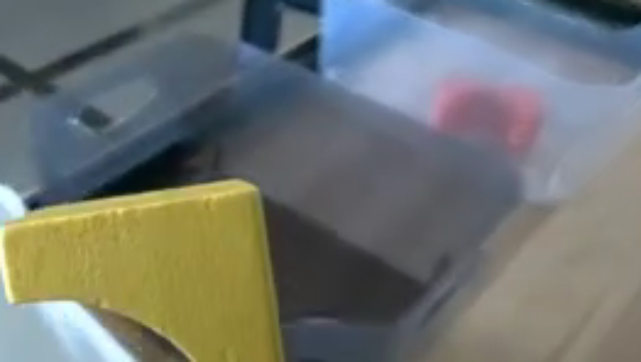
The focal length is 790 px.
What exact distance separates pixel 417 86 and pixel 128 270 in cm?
44.2

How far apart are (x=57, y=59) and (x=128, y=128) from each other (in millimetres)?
1992

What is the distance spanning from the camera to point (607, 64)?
57.5cm

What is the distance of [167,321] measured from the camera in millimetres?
89

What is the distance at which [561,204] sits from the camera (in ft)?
1.64

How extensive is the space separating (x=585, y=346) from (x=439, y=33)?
0.662 ft

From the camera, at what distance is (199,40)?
0.44 m

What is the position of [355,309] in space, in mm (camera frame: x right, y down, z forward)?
(16, 65, 400)

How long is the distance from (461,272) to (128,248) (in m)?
0.26

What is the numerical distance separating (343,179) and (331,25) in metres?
0.12

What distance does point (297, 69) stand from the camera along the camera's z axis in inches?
17.03

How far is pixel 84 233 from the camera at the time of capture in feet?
0.29

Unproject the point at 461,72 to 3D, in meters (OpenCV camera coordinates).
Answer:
(0.080, -0.063, 0.499)

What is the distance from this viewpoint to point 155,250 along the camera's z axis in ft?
0.29

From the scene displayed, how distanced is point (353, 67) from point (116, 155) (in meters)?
0.18

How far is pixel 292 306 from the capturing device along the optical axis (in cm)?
39.4

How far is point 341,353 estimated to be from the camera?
0.29 m

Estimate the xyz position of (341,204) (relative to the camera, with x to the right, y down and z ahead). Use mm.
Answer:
(10, 14, 463)
